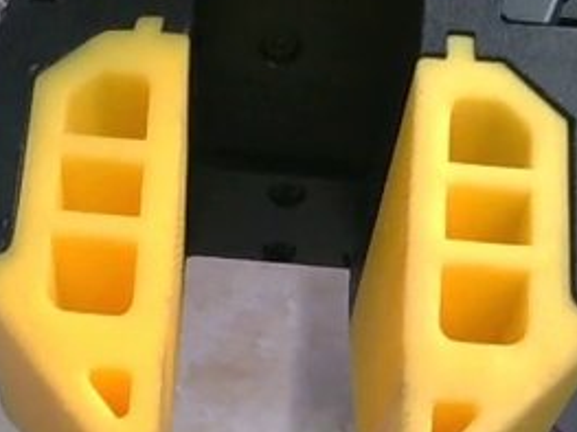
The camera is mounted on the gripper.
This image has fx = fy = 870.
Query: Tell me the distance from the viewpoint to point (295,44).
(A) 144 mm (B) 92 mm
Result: A
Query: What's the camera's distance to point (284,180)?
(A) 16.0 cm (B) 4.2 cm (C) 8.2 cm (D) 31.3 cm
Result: A
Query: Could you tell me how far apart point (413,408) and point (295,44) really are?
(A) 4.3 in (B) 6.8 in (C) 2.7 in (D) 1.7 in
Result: C
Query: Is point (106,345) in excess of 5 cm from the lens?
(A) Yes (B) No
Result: A
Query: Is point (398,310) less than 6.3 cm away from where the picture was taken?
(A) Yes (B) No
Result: B
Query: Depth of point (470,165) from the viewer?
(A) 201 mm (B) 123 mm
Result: B
